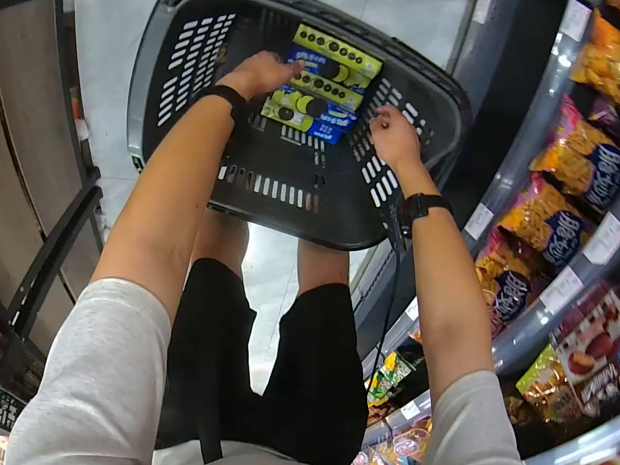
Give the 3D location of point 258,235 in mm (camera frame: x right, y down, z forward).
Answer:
(-216, 11, 1366)

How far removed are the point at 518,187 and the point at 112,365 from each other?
0.727 metres

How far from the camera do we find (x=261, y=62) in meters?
0.408

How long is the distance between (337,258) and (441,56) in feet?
2.126

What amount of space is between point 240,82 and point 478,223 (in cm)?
59.6

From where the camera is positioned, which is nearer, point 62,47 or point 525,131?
point 525,131

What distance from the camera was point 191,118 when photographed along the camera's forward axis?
0.302m

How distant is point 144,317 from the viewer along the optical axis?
0.191 metres

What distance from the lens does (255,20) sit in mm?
711

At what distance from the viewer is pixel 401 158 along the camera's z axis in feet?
1.521

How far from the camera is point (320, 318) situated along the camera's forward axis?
58.5 cm

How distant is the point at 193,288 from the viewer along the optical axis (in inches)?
20.99

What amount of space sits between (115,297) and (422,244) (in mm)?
344

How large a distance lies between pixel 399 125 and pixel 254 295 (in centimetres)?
117.1

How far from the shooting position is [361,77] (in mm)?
752

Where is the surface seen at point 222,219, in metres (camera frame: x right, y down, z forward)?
(-0.194, -0.031, 0.705)

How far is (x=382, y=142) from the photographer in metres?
0.488

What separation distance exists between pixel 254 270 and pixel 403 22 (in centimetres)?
113.8

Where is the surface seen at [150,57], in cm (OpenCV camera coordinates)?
(-21.7, -25.7, 37.7)
